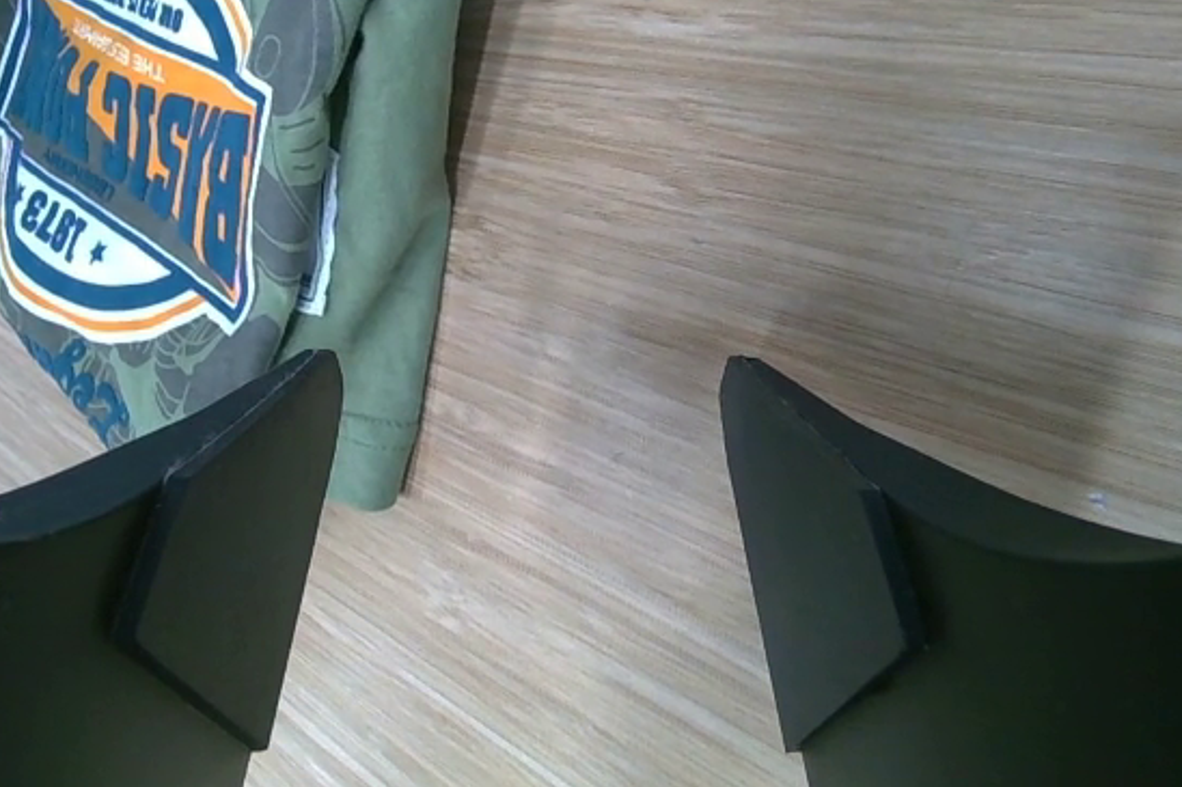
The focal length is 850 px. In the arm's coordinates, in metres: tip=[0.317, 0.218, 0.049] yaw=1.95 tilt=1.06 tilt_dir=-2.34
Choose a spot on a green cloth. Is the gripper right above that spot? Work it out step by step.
Green cloth: at (188, 171)
Where the gripper would land: (627, 369)
Error right in the picture ≈ -0.109 m
Error up in the picture ≈ 0.047 m
Picture right, in the arm's axes = (cos(yaw), sin(yaw)) = (cos(1.95), sin(1.95)) = (-0.370, 0.929)
Picture up, in the arm's axes = (-sin(yaw), cos(yaw)) = (-0.929, -0.370)
Move = error right × picture right + error up × picture up = -0.109 × (-0.370, 0.929) + 0.047 × (-0.929, -0.370) = (-0.003, -0.119) m
Target = tip + move = (0.317, 0.218) + (-0.003, -0.119) = (0.314, 0.099) m
Length of the move = √((-0.003)² + (-0.119)²) = 0.119 m
Lined up (within 0.02 m)? 0.119 ≥ 0.02, so no
